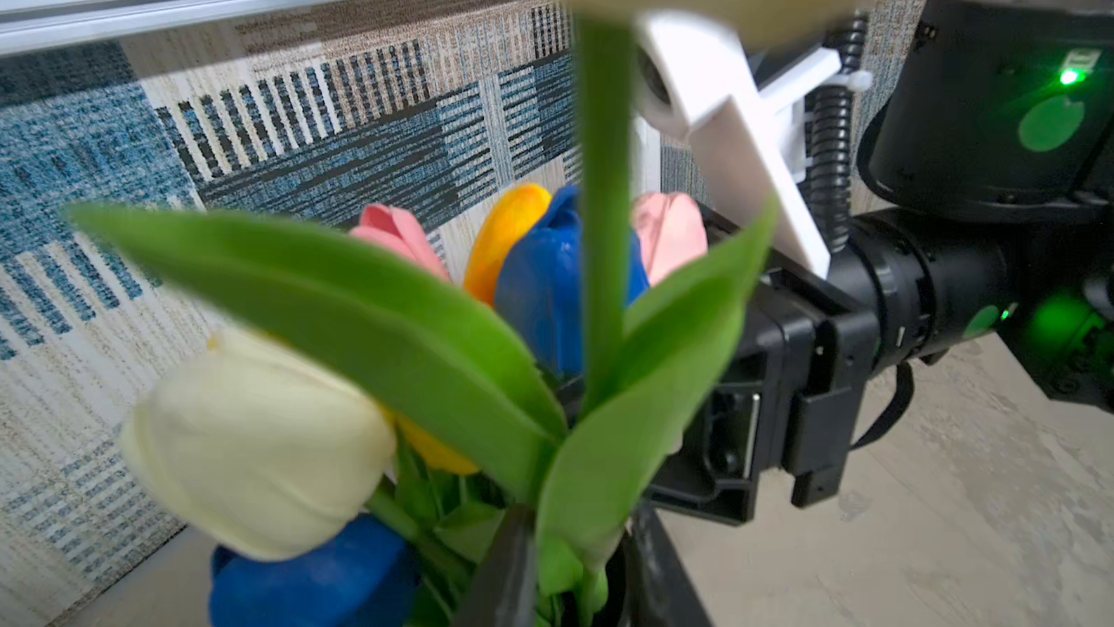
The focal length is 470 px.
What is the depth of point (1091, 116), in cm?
14.2
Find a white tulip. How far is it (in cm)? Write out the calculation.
Position in the image: (256, 443)
Endpoints: (159, 383), (359, 510)
Apparent size = √((359 - 159)² + (510 - 383)²) = 237 px
True size ≈ 4.3 cm
Distance = focal length × true size / apparent size = 470 × 4.3 / 237 = 8.5 cm
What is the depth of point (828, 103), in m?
0.134
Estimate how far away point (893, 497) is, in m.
0.391
